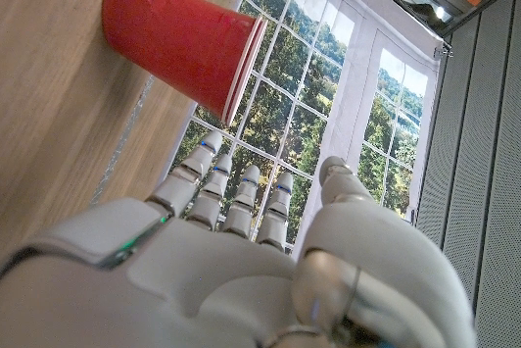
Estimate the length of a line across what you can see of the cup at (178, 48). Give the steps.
Physical size ~ 12.9 cm
Opposite edges: (102, 21), (249, 73)
Apparent size = sqrt((249 - 102)**2 + (73 - 21)**2) = 156 px
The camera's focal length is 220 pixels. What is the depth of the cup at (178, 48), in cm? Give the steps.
Distance from the camera = focal length * physical size / apparent size = 220 * 12.9 / 156 = 18.2 cm
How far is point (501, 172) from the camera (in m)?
1.23
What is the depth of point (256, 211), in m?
0.61
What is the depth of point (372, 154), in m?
0.76
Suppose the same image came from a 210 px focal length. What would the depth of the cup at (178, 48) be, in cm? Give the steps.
Distance from the camera = focal length * physical size / apparent size = 210 * 12.9 / 156 = 17.4 cm
